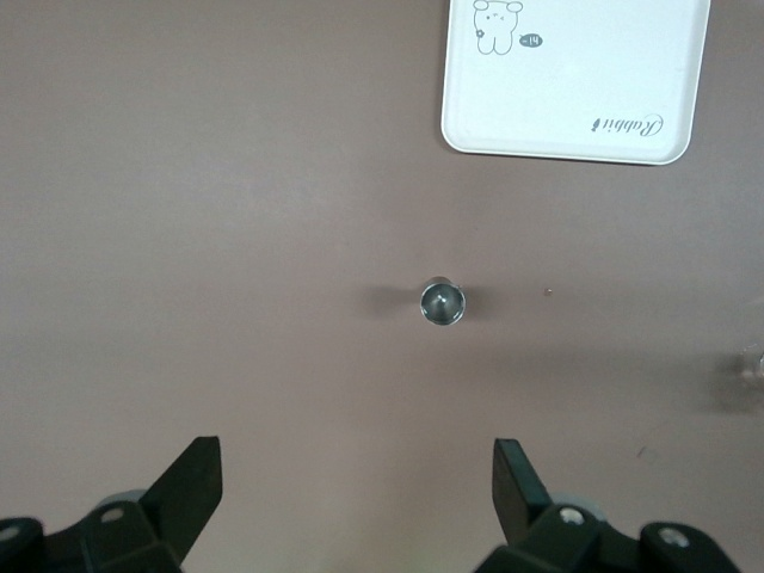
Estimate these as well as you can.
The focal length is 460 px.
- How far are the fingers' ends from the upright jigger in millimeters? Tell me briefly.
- About 432 mm straight-line.
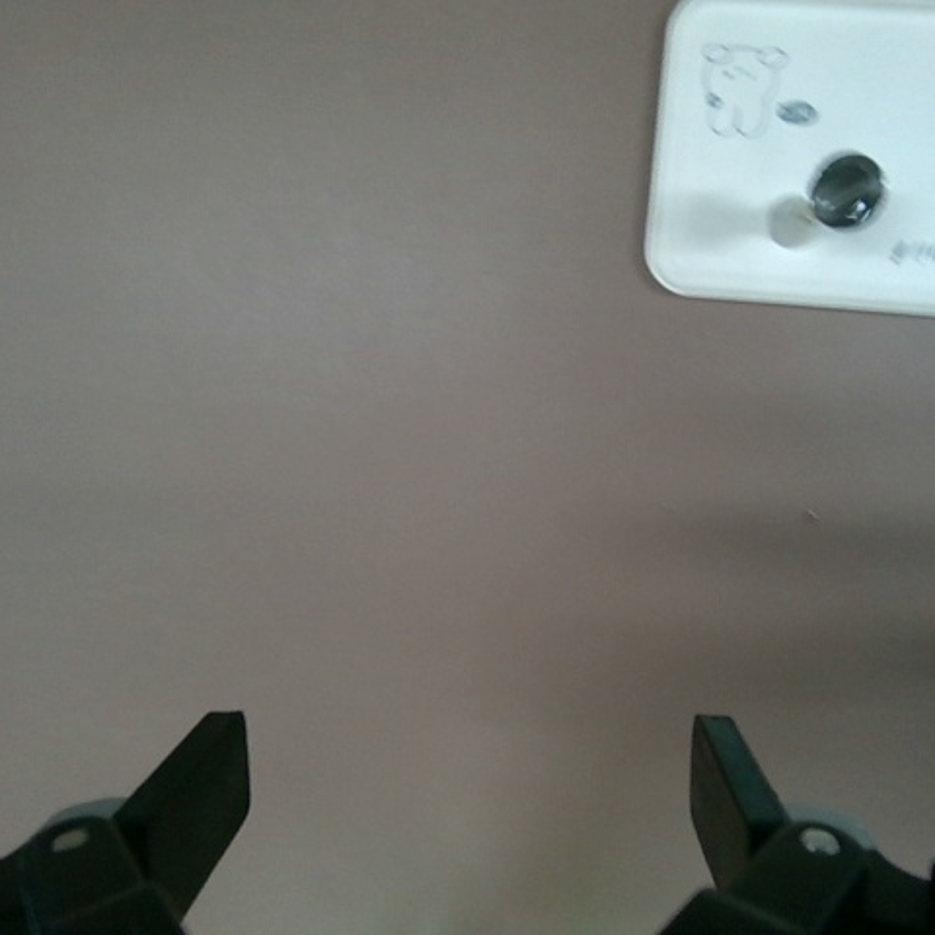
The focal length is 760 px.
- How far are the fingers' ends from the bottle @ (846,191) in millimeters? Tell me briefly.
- About 441 mm straight-line.
